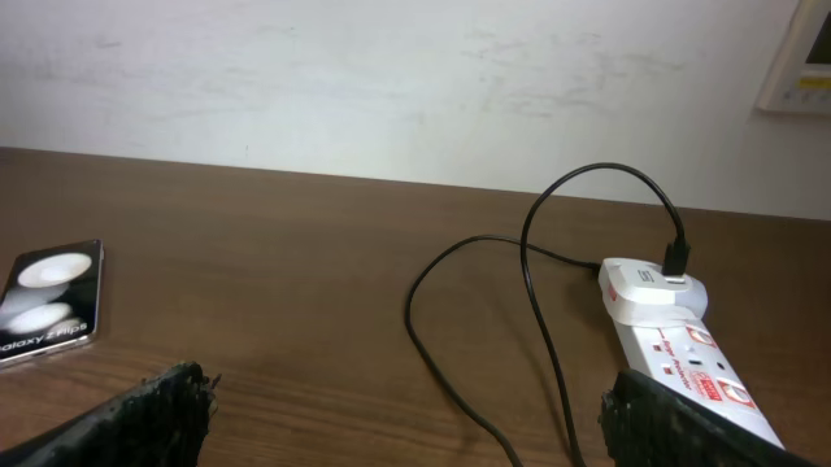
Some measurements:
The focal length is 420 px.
> By how much, and which way, is the phone off to the side of the gripper (centimetres)? A rough figure will do.
Left: 33cm.
> if the hand moves 20cm straight ahead, does it still fall short of the phone
Answer yes or no.
Yes.
